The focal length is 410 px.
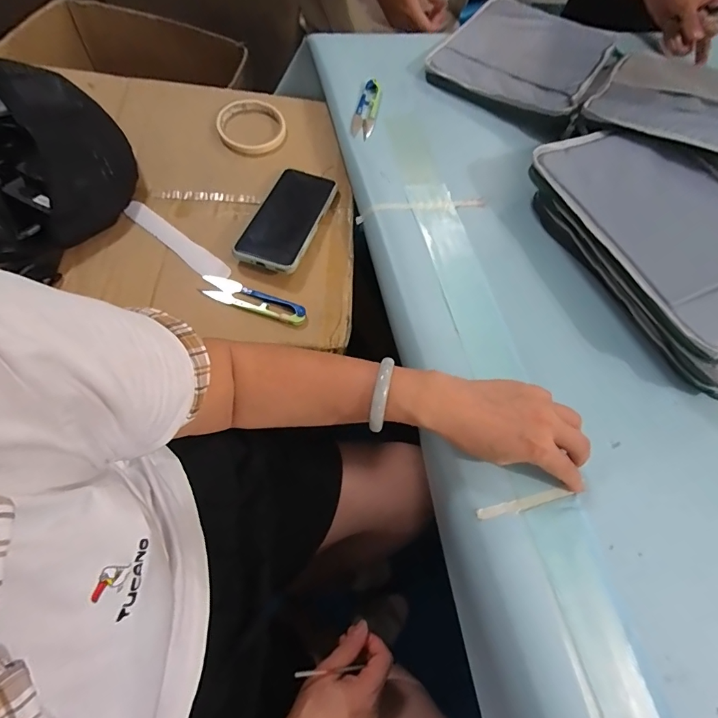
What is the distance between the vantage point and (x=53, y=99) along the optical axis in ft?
1.50

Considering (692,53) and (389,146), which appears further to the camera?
(692,53)

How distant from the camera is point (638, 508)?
1.242 feet

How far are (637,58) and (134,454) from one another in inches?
35.15

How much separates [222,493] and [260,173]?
1.318 feet

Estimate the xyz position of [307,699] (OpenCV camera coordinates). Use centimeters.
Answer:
(-4.9, 32.7, 39.2)

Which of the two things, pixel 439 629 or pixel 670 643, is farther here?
pixel 439 629

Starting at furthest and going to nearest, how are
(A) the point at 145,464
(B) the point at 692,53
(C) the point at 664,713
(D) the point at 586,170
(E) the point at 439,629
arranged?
1. (E) the point at 439,629
2. (B) the point at 692,53
3. (D) the point at 586,170
4. (A) the point at 145,464
5. (C) the point at 664,713

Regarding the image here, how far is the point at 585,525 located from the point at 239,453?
1.197ft

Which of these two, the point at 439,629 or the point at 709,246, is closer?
the point at 709,246

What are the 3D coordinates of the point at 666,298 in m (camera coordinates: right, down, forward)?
(0.312, -0.062, 0.413)

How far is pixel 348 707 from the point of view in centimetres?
38.9

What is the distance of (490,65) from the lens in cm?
60.9

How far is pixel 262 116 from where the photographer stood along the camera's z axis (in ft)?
1.84

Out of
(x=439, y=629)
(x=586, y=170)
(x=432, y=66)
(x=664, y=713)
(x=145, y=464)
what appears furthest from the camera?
(x=439, y=629)

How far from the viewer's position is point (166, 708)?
32.4 cm

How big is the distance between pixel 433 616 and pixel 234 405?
0.80m

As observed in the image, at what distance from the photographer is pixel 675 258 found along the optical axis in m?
0.44

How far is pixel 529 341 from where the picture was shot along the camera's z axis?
46.7cm

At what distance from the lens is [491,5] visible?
686 mm

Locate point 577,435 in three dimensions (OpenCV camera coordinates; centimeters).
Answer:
(18.2, 6.4, 33.9)

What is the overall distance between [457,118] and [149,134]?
1.386 feet
